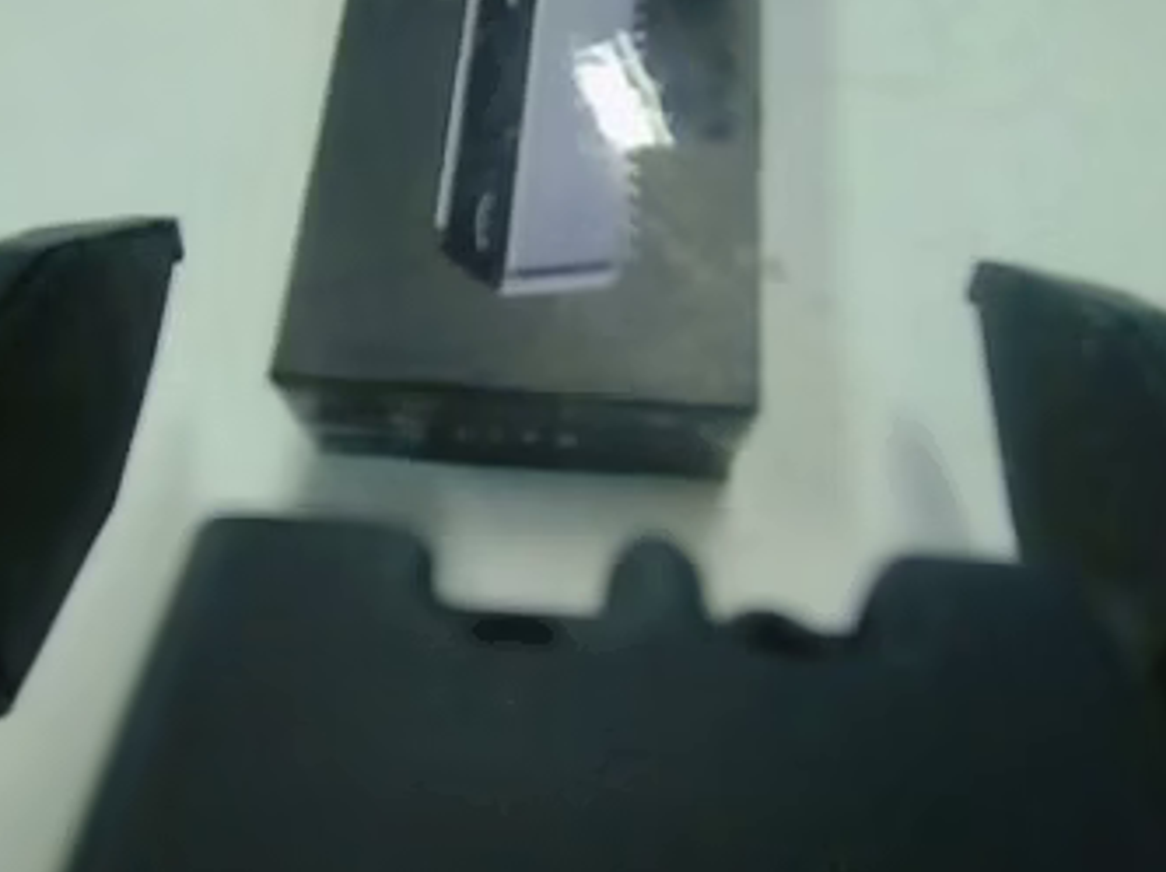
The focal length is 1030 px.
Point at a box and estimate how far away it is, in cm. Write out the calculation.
Location: (530, 232)
Endpoints: (333, 78), (757, 94)
Apparent size = √((757 - 333)² + (94 - 78)²) = 424 px
Physical size ≈ 5.4 cm
Distance = focal length × physical size / apparent size = 1030 × 5.4 / 424 = 13.1 cm
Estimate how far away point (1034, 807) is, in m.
0.047
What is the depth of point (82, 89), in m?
0.155
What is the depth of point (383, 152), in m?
0.128
